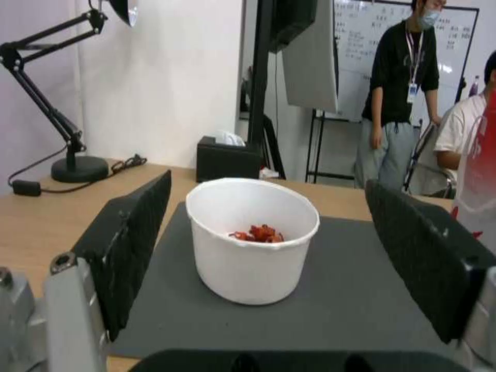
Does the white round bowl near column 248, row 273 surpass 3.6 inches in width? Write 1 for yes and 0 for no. 1
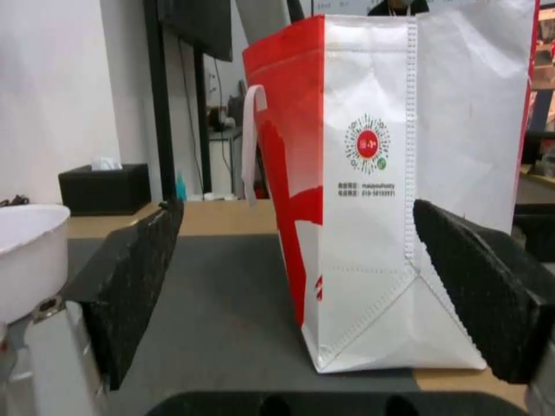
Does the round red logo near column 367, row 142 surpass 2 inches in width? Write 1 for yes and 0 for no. 0
